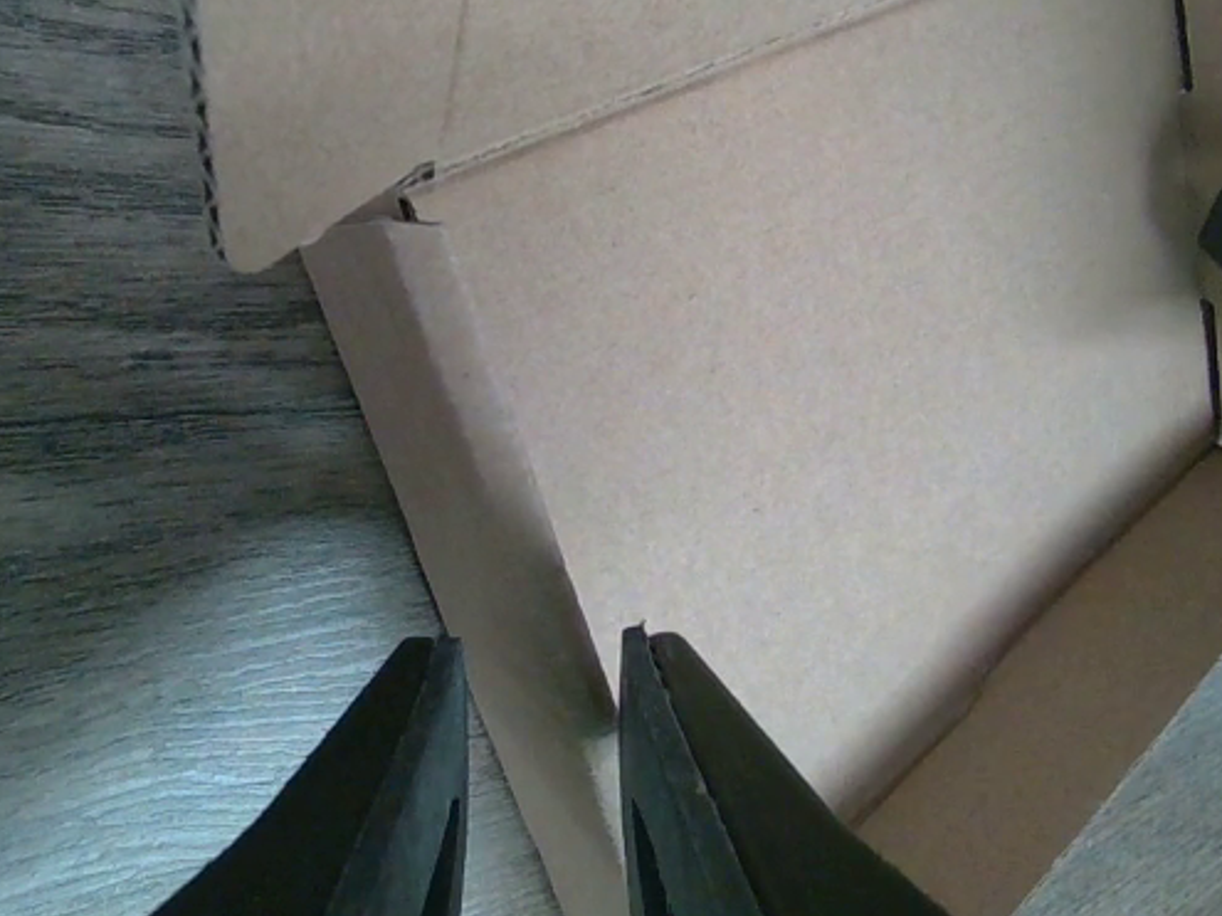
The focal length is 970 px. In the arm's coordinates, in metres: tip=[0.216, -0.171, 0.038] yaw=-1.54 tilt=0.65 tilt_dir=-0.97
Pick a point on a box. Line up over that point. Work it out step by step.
Box: pixel (707, 107)
Where the gripper would land: (518, 673)
Gap right in the image ~ 0.045 m
Gap up in the image ~ 0.063 m
Image right, in the arm's axes = (cos(yaw), sin(yaw)) = (cos(-1.54), sin(-1.54)) = (0.031, -1.000)
Image up, in the arm's axes = (-sin(yaw), cos(yaw)) = (1.000, 0.031)
Move = gap right * image right + gap up * image up = 0.045 * (0.031, -1.000) + 0.063 * (1.000, 0.031) = (0.064, -0.043) m
New position = tip + move = (0.216, -0.171) + (0.064, -0.043) = (0.280, -0.214) m
Length of the move = sqrt(0.064**2 + (-0.043)**2) = 0.077 m
Already lined up (within 0.02 m)? 0.077 >= 0.02, so no
